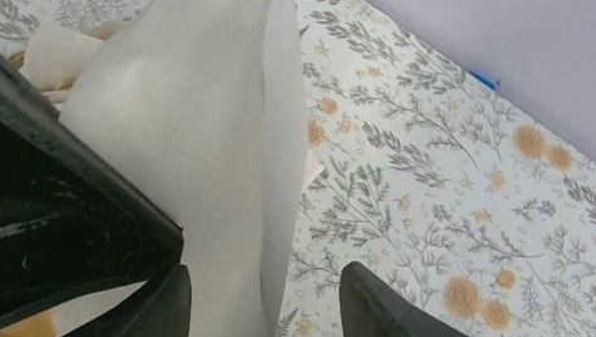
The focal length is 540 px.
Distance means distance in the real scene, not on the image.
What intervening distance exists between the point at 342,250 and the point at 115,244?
40.7cm

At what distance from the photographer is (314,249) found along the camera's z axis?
0.514 metres

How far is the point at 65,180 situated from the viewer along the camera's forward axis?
11.1cm

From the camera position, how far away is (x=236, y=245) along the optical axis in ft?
0.477

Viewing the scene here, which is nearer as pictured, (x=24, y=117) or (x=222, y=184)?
(x=24, y=117)

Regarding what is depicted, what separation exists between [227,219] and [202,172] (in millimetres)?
16

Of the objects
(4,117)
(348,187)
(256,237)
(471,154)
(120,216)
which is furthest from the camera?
(471,154)

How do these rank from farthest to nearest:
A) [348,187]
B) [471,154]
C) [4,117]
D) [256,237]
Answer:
[471,154]
[348,187]
[256,237]
[4,117]

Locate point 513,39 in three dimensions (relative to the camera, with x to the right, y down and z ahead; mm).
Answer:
(222, -133, 582)

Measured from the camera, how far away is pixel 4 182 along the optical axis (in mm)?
104

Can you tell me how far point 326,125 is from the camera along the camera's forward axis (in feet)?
1.843

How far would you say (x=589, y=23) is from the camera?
526 millimetres

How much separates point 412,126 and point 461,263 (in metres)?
0.152

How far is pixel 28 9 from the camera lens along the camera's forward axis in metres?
0.519

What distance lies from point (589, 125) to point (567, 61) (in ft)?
0.299

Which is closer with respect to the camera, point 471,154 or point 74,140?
point 74,140

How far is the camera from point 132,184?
12.5 cm

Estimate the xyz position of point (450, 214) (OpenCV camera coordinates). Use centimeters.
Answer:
(15.7, 4.8, 56.5)

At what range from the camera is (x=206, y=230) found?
139 mm

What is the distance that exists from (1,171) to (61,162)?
1.1cm

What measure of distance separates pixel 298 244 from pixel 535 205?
27.2 centimetres

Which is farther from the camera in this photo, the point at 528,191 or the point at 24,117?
the point at 528,191

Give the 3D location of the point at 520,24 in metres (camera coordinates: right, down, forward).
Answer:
(0.222, -0.143, 0.564)
